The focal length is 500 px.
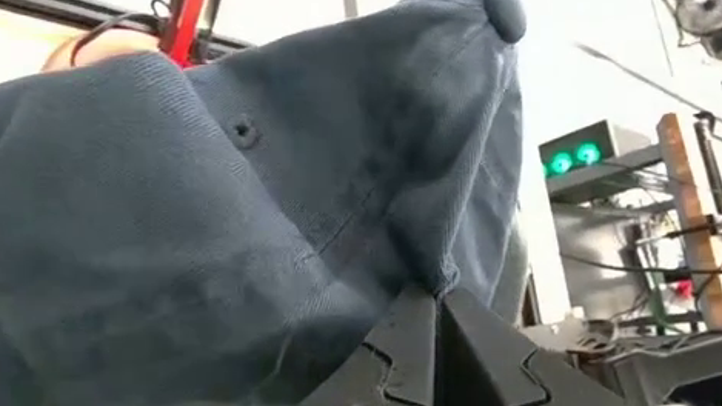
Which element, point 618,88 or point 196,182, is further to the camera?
point 618,88

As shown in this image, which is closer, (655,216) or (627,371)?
(627,371)

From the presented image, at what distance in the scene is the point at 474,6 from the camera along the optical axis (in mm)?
110

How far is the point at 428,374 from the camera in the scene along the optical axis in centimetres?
6.4

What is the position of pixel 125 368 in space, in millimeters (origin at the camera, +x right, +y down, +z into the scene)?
(-48, 34, 101)

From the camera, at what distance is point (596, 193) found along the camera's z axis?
187.8cm

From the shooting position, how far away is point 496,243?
115 millimetres

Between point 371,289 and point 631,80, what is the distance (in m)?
3.935

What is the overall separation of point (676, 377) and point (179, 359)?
1.952 ft

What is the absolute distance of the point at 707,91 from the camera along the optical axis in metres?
4.395

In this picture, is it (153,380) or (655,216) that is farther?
(655,216)

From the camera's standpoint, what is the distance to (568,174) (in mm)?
1786

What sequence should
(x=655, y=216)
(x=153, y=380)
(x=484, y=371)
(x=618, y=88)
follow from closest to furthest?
(x=484, y=371) → (x=153, y=380) → (x=655, y=216) → (x=618, y=88)

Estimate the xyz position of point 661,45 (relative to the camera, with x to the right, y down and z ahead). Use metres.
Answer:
(2.511, -1.319, 4.074)

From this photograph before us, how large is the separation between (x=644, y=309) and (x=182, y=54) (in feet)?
8.505

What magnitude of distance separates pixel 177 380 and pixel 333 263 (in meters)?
0.039

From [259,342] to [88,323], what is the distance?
0.114 ft

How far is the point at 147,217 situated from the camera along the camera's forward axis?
10.4 centimetres

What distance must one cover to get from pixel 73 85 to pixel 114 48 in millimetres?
331

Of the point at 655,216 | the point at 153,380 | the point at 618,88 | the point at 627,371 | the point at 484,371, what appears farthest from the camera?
the point at 618,88

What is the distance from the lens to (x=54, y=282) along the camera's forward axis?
4.06 inches

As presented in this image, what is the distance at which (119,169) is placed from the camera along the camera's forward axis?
0.346 ft

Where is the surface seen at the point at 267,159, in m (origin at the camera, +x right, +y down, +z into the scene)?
(-0.021, -0.010, 0.115)
